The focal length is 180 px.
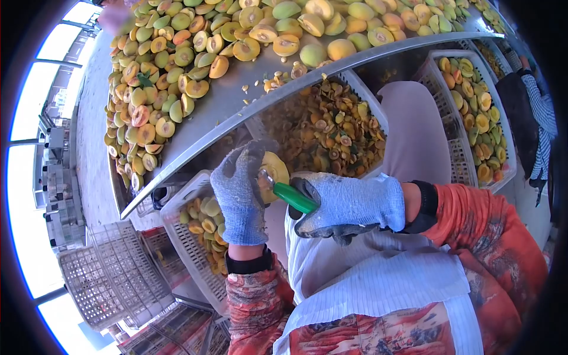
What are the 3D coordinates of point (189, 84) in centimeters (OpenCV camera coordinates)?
(-25.0, -25.2, 37.1)

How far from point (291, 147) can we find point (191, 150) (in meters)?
0.305

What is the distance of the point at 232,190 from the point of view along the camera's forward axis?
193 mm

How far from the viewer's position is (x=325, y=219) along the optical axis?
0.175 meters

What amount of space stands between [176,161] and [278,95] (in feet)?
0.939

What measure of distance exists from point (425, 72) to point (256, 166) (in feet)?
2.329

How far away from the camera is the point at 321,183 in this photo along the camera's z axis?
0.187 meters

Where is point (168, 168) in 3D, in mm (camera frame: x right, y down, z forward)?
(-296, -35, 389)

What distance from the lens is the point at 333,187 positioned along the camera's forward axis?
0.582ft

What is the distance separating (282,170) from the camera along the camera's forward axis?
235mm

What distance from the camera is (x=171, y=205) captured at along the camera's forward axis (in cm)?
64.0

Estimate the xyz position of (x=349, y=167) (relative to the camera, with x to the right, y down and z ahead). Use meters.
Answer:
(0.181, -0.043, 0.500)

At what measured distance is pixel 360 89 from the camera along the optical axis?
44.3 centimetres

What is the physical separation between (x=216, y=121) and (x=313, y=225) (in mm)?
353

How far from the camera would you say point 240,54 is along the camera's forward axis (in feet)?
1.125

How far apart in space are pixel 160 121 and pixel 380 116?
619mm

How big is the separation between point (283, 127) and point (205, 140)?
312 millimetres

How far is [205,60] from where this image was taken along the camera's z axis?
1.164ft
